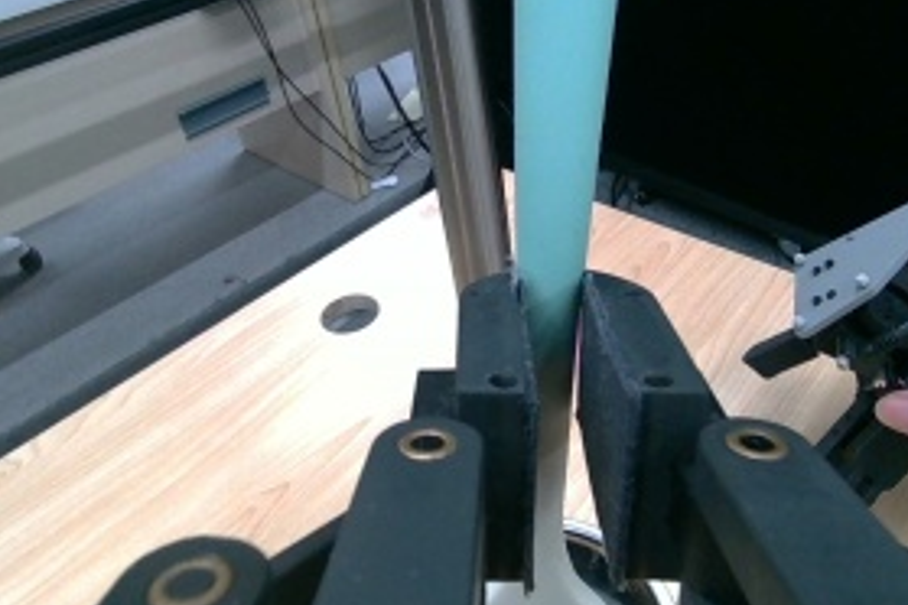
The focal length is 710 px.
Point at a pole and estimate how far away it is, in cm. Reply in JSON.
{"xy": [447, 99], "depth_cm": 17.3}
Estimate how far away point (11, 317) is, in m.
1.704
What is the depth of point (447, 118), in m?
0.177
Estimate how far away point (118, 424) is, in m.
0.524
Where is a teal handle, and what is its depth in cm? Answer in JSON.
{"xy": [567, 99], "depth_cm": 8.3}
